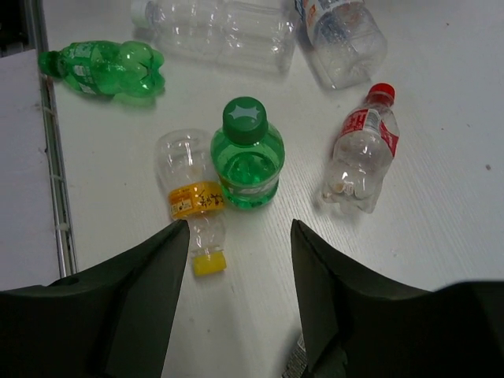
**Question:** From the camera's angle, does the yellow-capped bottle at (192, 201) head right if it's pushed away from the red-capped bottle at (357, 157)? Return JSON.
**Answer:** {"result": "no"}

**Question:** Seen from the reverse side of a transparent slide of this photo, which side of the red-capped bottle at (357, 157) is the yellow-capped bottle at (192, 201) on: left or right? Return JSON.
**Answer:** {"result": "right"}

